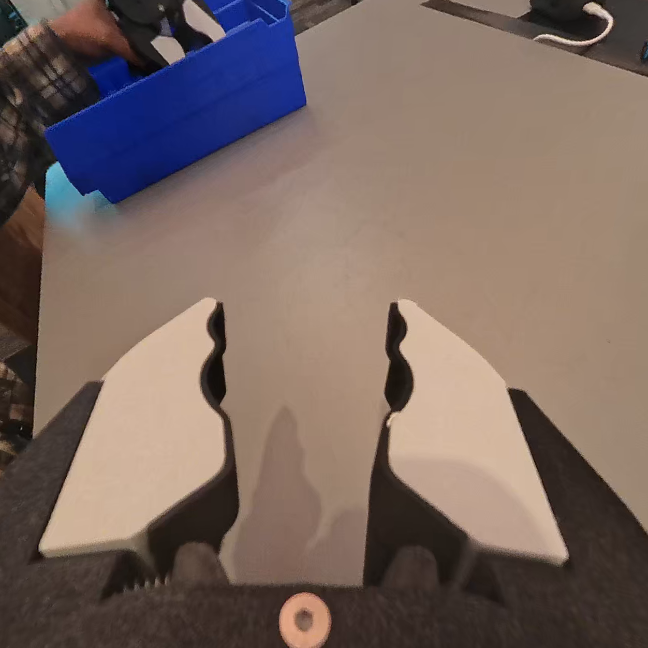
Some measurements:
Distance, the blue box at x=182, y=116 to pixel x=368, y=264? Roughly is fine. approx 0.29 metres
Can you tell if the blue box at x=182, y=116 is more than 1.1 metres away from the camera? No
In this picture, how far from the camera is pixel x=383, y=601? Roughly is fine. Around 0.05 metres.
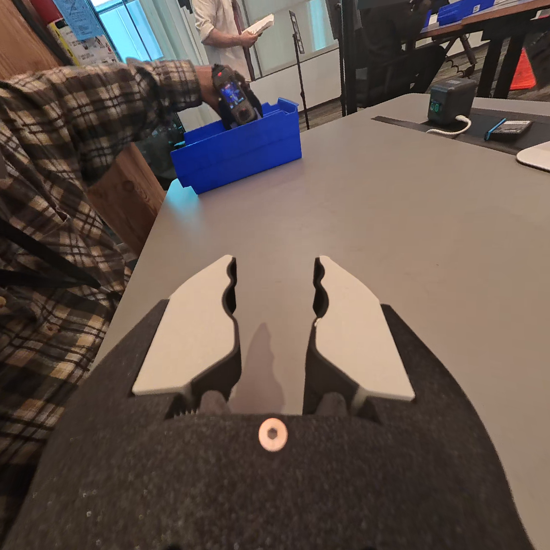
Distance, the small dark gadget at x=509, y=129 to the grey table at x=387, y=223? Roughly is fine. approx 0.27 metres
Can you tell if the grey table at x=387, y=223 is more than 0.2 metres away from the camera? Yes
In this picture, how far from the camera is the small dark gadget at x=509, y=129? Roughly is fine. Around 0.35 metres.
